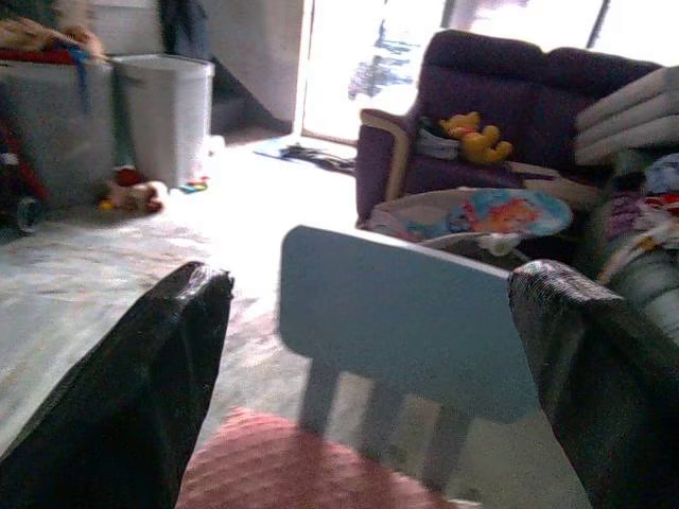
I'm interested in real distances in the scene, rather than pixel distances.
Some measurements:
[INFO] point-to-point distance the spot at <123, 287>–the spot at <430, 348>: 103 centimeters
[INFO] depth offset the spot at <123, 287> relative to the spot at <145, 327>: 116 centimeters
[INFO] the spot at <430, 348> distance from viewpoint: 48 centimeters
[INFO] the spot at <435, 294> depth: 47 centimeters
[INFO] the spot at <390, 481> depth: 50 centimeters
[INFO] the spot at <543, 369> distance from lens: 9 centimeters
[INFO] viewer distance to the spot at <245, 361>: 106 centimeters
